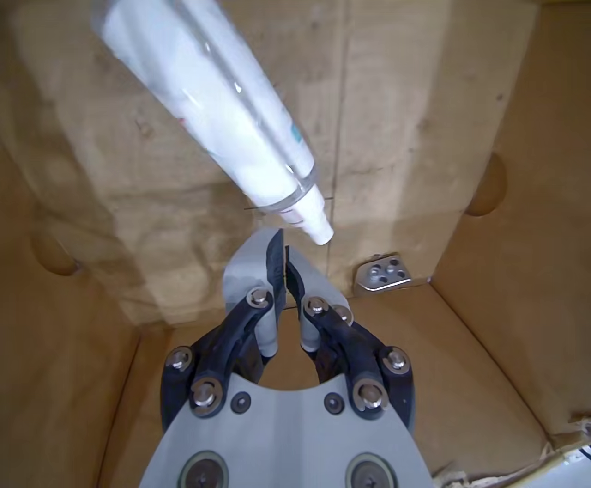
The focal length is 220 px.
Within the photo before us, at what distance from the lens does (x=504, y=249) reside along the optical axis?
0.484 ft

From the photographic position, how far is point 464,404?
0.14 meters

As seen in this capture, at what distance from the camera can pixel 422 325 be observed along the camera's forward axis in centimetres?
18.7

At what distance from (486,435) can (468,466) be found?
2.5cm

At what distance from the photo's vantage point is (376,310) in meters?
0.20

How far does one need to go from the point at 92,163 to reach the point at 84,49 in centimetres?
5.3

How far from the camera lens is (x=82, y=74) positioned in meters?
0.09

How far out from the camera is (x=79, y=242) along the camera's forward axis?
140 millimetres

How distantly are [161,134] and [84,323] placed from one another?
0.448 feet

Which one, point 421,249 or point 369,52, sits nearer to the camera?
point 369,52

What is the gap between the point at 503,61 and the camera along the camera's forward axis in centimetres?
11.2

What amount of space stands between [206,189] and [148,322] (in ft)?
0.47

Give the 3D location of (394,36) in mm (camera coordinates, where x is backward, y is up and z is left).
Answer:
(-100, 104, -52)

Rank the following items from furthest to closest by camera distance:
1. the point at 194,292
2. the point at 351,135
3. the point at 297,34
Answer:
the point at 194,292 → the point at 351,135 → the point at 297,34

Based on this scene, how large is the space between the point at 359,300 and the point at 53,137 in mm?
243

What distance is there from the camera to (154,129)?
11.1 centimetres

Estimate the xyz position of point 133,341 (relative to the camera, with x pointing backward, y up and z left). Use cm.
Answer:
(-19.0, -8.2, 13.6)

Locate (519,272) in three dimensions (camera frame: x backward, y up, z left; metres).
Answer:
(-0.139, -0.016, -0.157)

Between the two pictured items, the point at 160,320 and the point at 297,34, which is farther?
the point at 160,320

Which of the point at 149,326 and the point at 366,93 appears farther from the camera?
the point at 149,326

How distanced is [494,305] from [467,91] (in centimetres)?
14.9

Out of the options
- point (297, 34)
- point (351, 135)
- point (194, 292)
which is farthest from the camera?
point (194, 292)

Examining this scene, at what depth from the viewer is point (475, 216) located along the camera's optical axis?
167 mm
